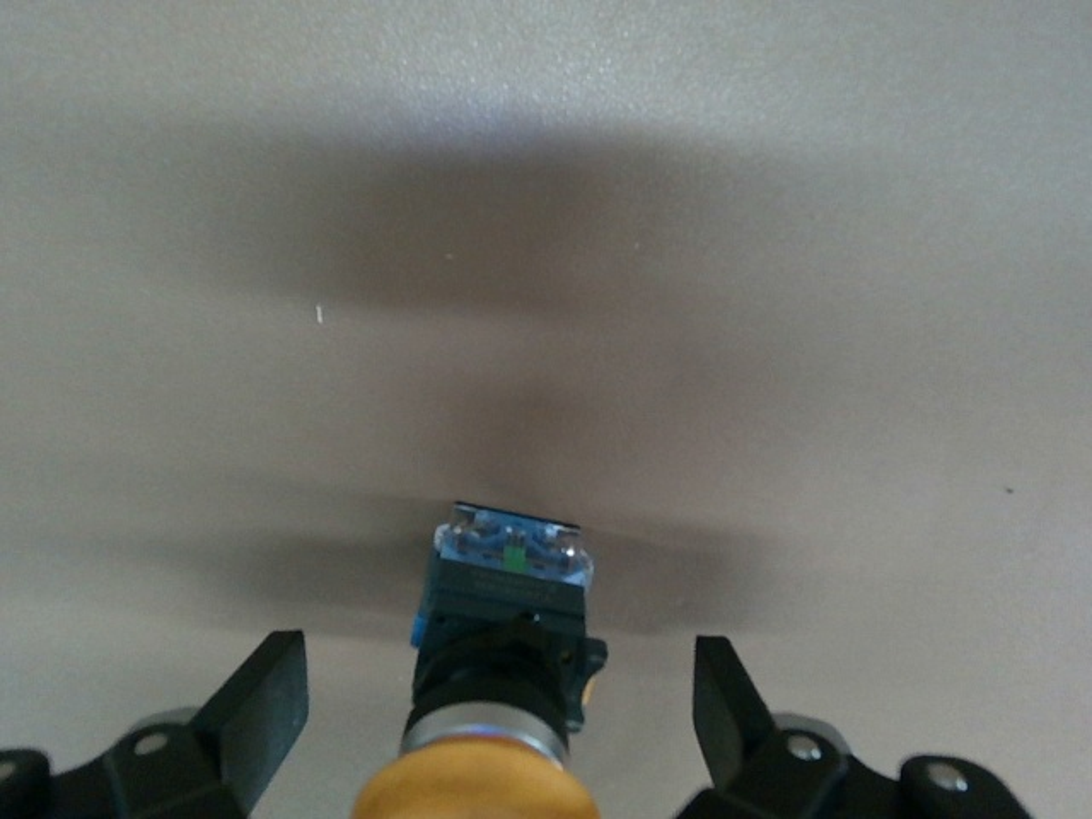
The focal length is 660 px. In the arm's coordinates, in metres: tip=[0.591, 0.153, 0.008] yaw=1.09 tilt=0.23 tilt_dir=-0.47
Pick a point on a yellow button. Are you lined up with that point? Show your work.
Yellow button: pixel (485, 787)
Spot straight below the gripper: (508, 623)
Offset right in the image ≈ 0.002 m
Offset up in the image ≈ 0.031 m (as if seen from straight overhead; perspective puts the point's pixel below the landing spot)
Image right, in the arm's axes = (cos(yaw), sin(yaw)) = (cos(1.09), sin(1.09)) = (0.462, 0.887)
Image up, in the arm's axes = (-sin(yaw), cos(yaw)) = (-0.887, 0.462)
Move = offset right · image right + offset up · image up = 0.002 · (0.462, 0.887) + 0.031 · (-0.887, 0.462) = (-0.027, 0.016) m
Target = tip + move = (0.591, 0.153) + (-0.027, 0.016) = (0.564, 0.169) m
Distance to move = √((-0.027)² + 0.016²) = 0.031 m
Lined up (within 0.02 m)? 0.031 ≥ 0.02, so no
